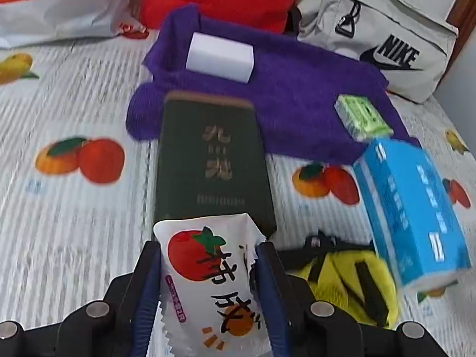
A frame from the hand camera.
An arrow drawn on the photo from the blue tissue pack to the white block located at (214, 56) points which way horizontally, right or left? left
To nest the white block located at (214, 56) onto the blue tissue pack, which horizontal direction must the white block located at (214, 56) move as the camera sees it: right or left? right
If this photo were turned upside down, which would then appear higher in it: the white block located at (214, 56) or the blue tissue pack? the blue tissue pack
